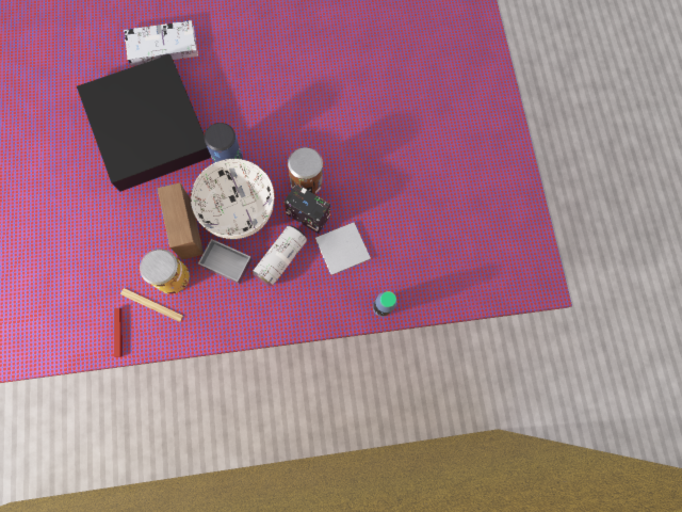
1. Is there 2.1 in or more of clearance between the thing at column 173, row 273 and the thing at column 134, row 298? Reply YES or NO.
NO
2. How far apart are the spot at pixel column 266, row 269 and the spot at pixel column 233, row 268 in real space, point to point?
3.7 in
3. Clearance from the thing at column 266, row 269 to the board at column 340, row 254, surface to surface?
0.9 in
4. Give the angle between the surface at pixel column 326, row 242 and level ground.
0 degrees
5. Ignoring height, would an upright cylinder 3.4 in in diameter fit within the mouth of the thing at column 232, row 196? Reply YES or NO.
YES
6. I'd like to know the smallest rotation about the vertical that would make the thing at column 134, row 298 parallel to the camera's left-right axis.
24 degrees
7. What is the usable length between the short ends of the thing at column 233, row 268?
3.5 in
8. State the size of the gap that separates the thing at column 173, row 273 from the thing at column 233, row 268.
1.1 in
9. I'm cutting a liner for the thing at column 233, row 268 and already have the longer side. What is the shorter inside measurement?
2.2 in
